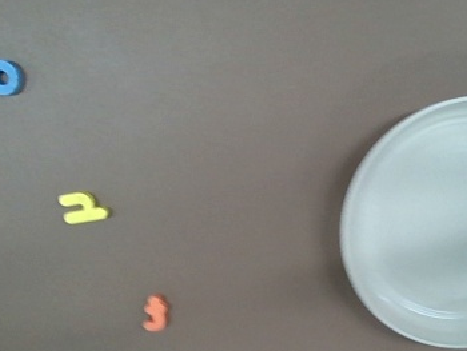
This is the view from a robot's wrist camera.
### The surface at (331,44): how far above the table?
0.0 cm

